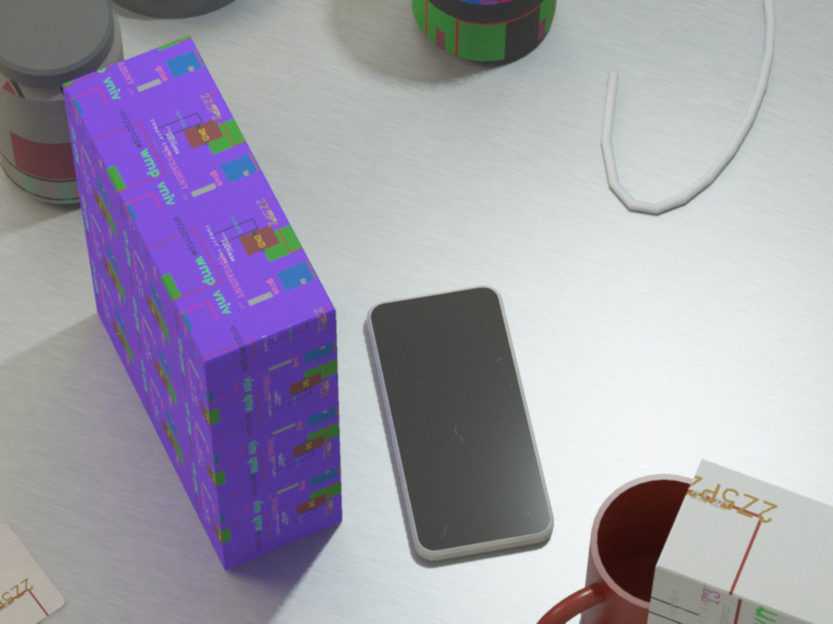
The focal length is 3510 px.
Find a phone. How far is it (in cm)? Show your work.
Location: (459, 422)
Edge pixels: (390, 437), (527, 407)
Size in pixels = sqrt((527 - 390)^2 + (437 - 407)^2) = 140 px
Real size: about 6.8 cm
Depth = focal length * real size / size in pixels = 3510 * 6.8 / 140 = 170.5 cm
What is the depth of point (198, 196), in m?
1.521
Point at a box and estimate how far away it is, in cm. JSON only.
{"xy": [209, 301], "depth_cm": 149.6}
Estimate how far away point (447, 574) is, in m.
1.662
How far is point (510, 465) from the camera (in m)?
1.681
